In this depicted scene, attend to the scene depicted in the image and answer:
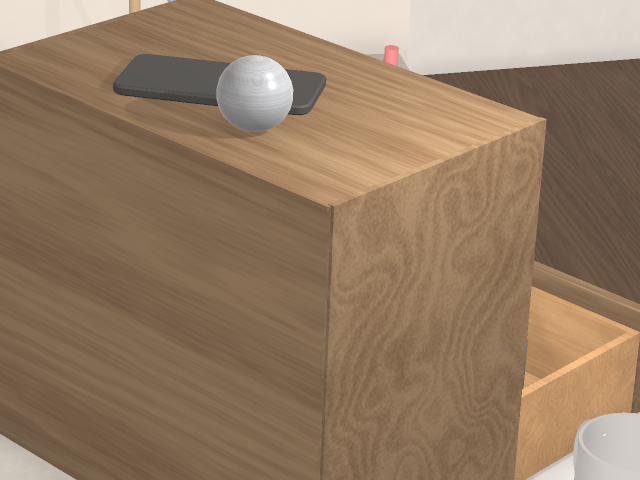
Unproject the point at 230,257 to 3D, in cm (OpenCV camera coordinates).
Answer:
(-6.6, 1.3, 151.5)

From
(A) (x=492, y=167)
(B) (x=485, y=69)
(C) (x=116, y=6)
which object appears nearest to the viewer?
(A) (x=492, y=167)

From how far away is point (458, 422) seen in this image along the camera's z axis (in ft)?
5.359

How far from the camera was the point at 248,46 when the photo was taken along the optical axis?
5.600 feet

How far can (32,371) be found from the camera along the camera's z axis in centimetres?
174.3

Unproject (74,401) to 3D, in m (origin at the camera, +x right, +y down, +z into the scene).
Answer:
(-0.204, 0.134, 1.712)

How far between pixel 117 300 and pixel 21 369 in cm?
16.9

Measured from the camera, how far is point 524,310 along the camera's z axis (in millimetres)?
1651

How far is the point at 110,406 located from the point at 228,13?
359mm

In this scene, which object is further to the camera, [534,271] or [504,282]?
[534,271]

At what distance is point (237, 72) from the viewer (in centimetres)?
151.2

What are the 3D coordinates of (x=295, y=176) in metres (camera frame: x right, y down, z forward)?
(-0.018, -0.045, 1.471)

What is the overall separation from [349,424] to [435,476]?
5.51 inches

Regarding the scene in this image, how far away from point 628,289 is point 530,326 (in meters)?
1.893

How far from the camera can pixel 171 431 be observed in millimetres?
1630

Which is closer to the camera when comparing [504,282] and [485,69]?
[504,282]

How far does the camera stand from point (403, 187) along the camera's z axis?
147.8 cm

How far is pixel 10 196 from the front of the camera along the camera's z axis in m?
1.689

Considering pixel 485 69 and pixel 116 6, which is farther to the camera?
pixel 485 69

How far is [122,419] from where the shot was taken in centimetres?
167.2

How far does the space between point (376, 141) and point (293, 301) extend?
143 mm

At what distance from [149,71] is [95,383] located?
26.2 centimetres

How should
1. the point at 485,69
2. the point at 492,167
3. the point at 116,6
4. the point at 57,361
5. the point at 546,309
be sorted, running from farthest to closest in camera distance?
1. the point at 485,69
2. the point at 116,6
3. the point at 546,309
4. the point at 57,361
5. the point at 492,167
